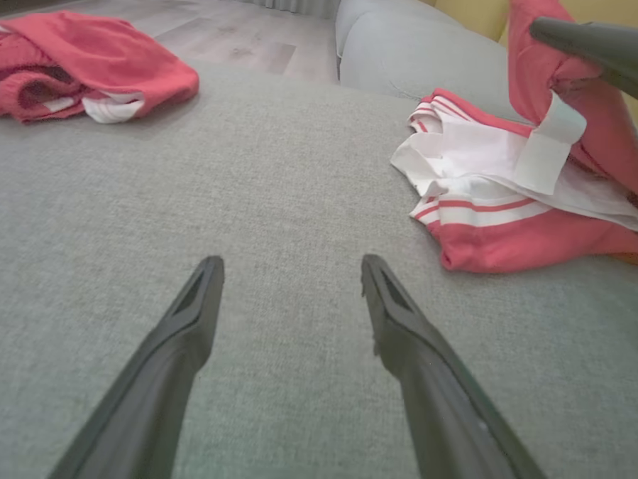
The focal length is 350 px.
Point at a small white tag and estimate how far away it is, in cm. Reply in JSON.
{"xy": [549, 148], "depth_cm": 19.5}
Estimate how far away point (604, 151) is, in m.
0.205
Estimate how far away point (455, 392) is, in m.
0.064
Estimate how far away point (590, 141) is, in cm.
20.6
